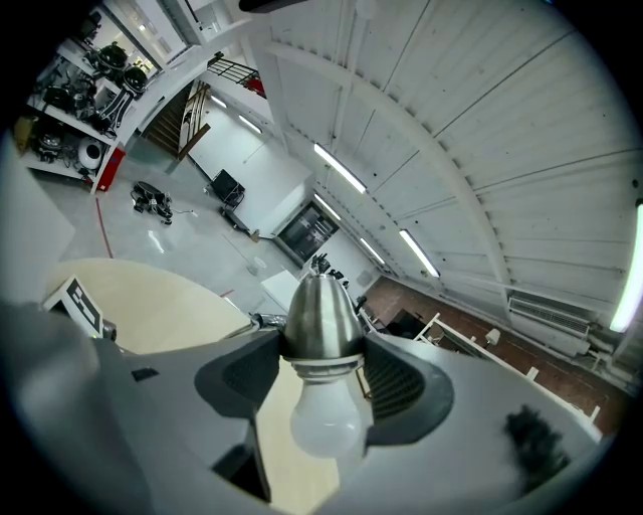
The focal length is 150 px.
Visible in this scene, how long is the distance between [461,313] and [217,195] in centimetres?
704.6

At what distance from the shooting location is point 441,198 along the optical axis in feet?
5.633

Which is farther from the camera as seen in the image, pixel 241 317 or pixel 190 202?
pixel 190 202

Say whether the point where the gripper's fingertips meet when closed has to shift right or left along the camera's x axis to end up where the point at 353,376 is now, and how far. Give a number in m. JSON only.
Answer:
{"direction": "right", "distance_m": 0.545}

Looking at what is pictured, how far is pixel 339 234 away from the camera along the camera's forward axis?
5.045 m

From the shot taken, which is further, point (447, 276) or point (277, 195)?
point (277, 195)

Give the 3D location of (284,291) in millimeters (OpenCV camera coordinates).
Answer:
(-357, 280, 1300)

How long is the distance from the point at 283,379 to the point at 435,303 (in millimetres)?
4420

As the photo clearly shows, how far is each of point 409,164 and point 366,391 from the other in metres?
3.675

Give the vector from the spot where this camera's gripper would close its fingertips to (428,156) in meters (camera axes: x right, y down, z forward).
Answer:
(1.087, -1.132, 1.097)

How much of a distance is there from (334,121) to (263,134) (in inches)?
116.76

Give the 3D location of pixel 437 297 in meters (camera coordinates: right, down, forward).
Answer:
(3.131, 1.040, 3.557)

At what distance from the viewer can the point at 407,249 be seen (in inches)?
150.95

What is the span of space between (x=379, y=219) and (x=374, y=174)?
58.85 inches

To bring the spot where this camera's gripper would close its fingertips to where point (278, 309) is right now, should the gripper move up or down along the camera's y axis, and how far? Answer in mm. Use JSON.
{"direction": "down", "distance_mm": 320}

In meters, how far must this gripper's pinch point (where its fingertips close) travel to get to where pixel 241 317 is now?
0.707

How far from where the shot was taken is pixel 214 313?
20.67 inches

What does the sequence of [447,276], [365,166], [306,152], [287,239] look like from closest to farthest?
[365,166]
[447,276]
[306,152]
[287,239]

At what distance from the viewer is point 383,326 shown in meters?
4.126

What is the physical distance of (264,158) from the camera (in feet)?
12.508

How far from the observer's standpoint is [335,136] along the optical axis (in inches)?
93.13

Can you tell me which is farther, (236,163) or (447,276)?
(236,163)

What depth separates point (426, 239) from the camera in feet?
9.162

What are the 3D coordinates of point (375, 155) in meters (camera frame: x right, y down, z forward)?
(0.817, -1.697, 2.094)

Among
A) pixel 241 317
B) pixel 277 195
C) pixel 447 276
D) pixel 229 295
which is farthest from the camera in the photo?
pixel 277 195

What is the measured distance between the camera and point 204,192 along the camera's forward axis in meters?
3.071

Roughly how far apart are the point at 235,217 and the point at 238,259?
199.3 cm
